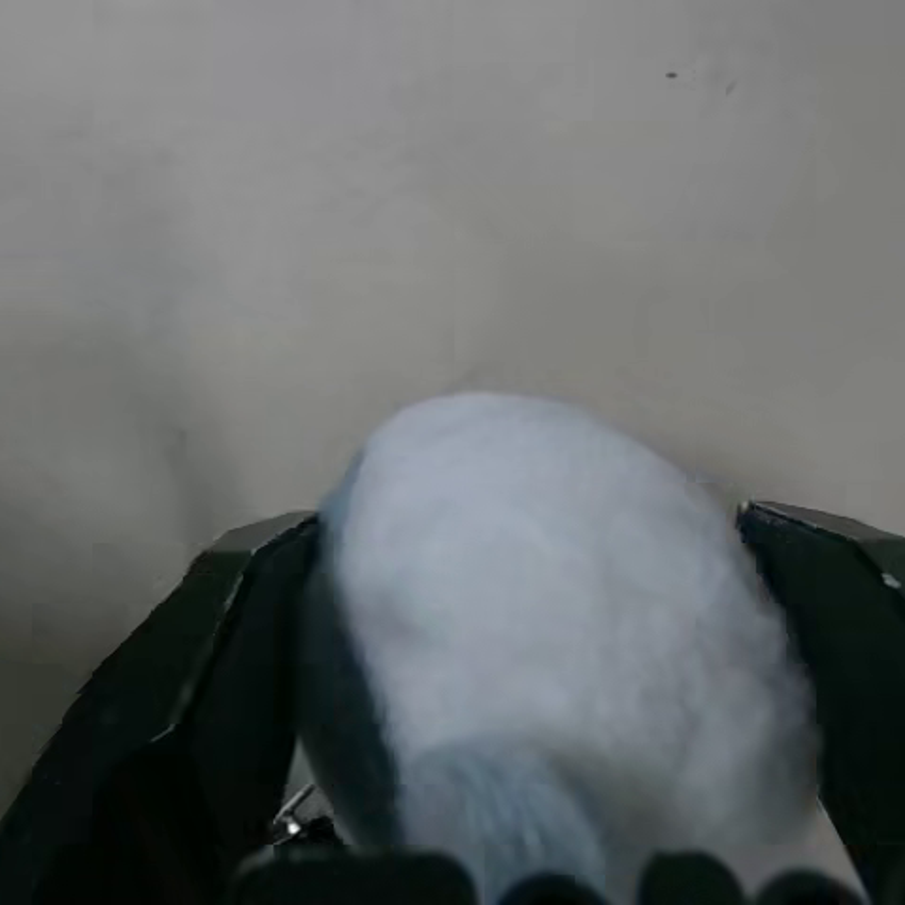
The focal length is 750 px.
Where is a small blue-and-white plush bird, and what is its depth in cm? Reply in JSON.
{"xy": [553, 679], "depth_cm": 6.8}
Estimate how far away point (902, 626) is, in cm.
6.7
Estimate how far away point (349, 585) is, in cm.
8.3
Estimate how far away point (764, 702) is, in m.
0.075
